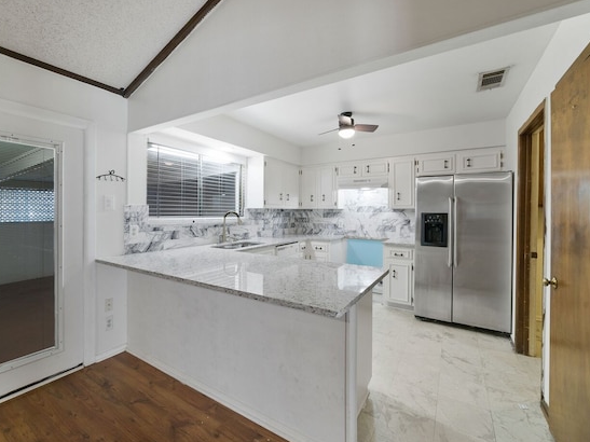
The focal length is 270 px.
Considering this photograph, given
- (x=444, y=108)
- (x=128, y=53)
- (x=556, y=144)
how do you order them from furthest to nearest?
(x=444, y=108) > (x=128, y=53) > (x=556, y=144)

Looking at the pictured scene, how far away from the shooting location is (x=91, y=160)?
2.23 meters

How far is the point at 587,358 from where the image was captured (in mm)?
1375

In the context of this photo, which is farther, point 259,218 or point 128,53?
point 259,218

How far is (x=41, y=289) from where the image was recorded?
2.03 metres

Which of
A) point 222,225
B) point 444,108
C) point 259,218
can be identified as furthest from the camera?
point 259,218

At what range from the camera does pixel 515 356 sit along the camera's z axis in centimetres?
278

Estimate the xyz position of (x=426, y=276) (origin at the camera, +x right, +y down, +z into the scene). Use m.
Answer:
(1.61, 0.68, 3.56)

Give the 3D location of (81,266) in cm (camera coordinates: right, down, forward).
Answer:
(-183, 39, 223)

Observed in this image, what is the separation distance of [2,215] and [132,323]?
1.35m

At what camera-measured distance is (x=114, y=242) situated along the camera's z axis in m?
2.45

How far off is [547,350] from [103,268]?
11.2ft

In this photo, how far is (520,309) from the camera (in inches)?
112

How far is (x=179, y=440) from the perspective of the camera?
1626mm

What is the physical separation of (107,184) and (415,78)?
2917 millimetres

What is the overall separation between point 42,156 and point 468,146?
4651 mm

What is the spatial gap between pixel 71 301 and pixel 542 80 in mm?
4092

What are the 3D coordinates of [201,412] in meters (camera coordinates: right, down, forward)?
(-0.64, 1.28, 1.85)

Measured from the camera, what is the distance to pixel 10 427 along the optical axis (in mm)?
1637

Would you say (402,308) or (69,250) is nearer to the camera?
(69,250)

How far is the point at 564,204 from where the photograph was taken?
1.59 meters

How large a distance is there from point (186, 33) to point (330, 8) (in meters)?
1.24

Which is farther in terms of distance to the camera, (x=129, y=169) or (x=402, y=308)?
(x=402, y=308)
